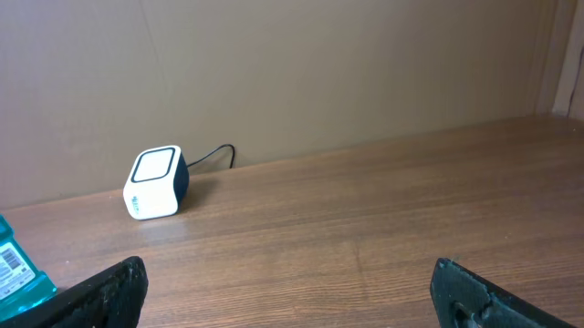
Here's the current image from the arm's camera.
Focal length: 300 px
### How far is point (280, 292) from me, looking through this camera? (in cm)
32.2 centimetres

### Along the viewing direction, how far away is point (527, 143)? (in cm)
51.5 centimetres

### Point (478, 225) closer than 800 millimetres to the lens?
Yes

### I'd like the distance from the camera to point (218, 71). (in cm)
56.5 centimetres

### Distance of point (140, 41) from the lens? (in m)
0.537 metres

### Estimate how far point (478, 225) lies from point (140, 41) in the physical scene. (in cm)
61.3 centimetres

